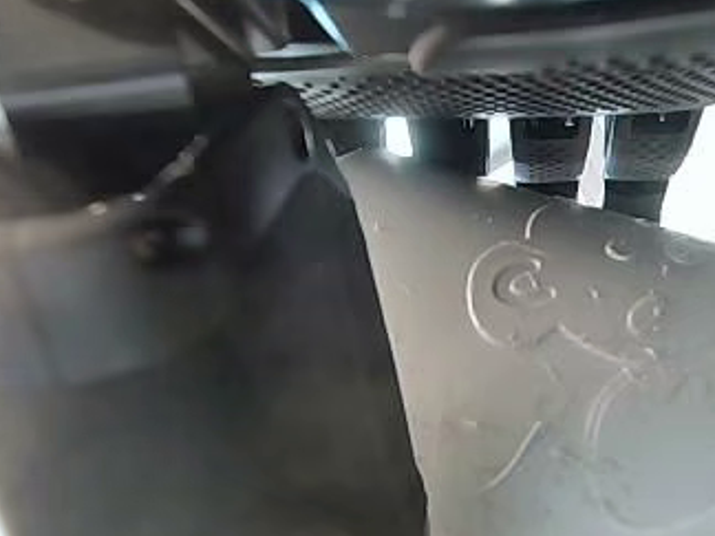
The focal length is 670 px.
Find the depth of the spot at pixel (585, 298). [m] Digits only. 0.085
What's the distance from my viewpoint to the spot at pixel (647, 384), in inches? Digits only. 3.0
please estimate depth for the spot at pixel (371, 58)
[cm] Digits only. 6.5
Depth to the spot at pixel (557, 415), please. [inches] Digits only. 3.1
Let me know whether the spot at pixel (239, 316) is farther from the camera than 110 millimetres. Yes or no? no
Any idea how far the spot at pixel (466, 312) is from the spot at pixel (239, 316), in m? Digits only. 0.042
